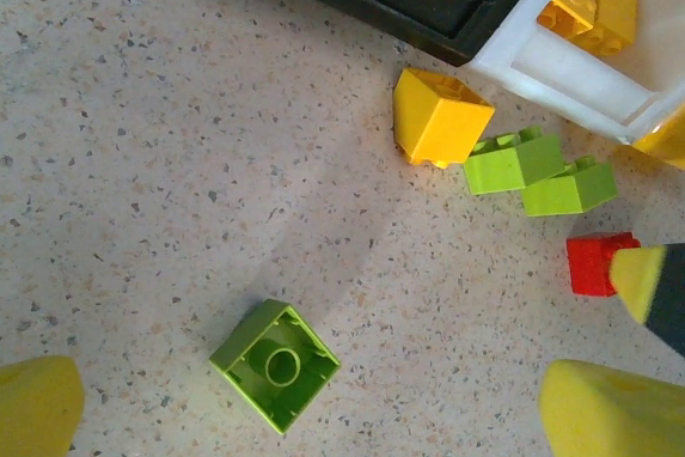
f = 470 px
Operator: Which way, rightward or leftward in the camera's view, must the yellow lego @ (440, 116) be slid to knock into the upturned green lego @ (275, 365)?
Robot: Leftward.
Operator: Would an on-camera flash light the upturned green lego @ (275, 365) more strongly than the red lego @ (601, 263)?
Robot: Yes.
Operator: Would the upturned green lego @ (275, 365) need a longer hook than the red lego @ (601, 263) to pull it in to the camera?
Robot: No.
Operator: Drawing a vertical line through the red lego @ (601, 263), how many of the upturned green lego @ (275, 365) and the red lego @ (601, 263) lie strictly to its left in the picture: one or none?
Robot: One.
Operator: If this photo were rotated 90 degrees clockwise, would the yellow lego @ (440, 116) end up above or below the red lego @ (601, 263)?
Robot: Above.
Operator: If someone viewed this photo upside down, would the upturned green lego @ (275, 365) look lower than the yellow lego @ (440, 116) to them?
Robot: No.
